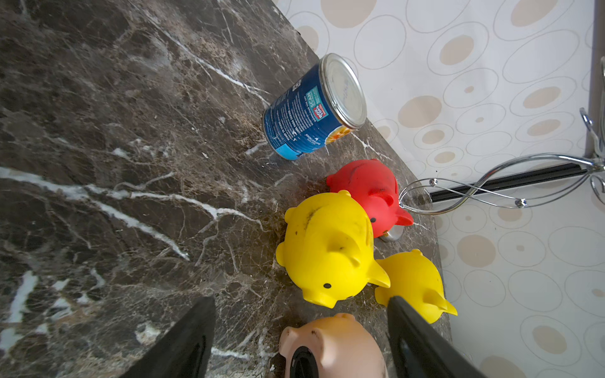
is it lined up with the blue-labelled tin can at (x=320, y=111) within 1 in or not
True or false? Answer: False
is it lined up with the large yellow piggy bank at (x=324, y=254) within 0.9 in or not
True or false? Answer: False
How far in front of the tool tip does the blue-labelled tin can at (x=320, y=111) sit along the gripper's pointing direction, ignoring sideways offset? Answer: The blue-labelled tin can at (x=320, y=111): 17.9 cm.
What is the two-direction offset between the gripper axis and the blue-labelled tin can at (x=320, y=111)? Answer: Go 2.2 cm right and 5.5 cm up.
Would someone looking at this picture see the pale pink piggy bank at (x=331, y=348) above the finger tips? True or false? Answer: False.
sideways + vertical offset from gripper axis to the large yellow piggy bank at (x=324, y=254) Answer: Move 2.3 cm right and 5.4 cm down.
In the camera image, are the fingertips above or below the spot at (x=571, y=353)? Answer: The fingertips appear above the spot at (x=571, y=353) in the camera image.
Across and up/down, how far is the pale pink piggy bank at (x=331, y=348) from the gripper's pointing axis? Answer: Shift 2.8 cm right and 11.9 cm down.
